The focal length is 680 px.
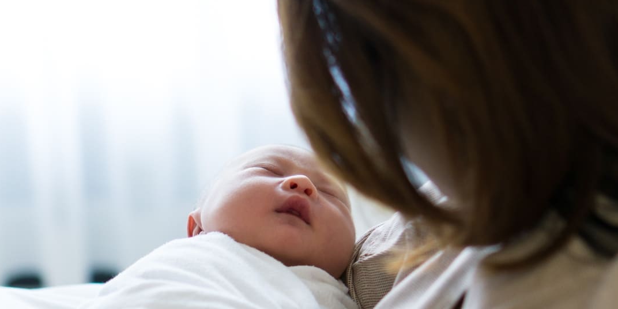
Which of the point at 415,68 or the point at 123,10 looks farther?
the point at 123,10

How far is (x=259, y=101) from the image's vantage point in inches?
93.2

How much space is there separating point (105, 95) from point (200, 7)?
0.44m

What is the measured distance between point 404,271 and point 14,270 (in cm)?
199

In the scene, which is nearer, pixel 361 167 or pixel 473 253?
pixel 361 167

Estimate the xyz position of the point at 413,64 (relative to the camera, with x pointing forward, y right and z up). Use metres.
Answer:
(0.44, 0.07, 0.06)

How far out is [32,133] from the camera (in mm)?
2332

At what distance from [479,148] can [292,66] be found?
0.16m

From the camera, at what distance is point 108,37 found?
7.48ft

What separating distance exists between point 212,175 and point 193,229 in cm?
119

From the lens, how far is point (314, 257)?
3.14ft

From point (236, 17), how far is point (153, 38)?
0.94 feet

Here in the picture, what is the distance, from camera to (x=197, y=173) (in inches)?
94.3

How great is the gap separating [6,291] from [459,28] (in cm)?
107

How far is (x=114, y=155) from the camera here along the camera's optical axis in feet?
7.73

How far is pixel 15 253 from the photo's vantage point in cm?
241

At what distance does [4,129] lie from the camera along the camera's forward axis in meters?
2.35

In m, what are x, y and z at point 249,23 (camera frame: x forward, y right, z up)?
(2.29, -0.20, 0.44)

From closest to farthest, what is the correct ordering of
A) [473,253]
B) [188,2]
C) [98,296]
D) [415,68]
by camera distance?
[415,68] → [473,253] → [98,296] → [188,2]

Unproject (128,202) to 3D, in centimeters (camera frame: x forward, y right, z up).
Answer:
(240, -63, -17)

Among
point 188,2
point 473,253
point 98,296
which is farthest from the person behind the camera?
point 188,2

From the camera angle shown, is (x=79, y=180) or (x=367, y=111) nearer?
(x=367, y=111)

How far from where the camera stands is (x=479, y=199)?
17.9 inches
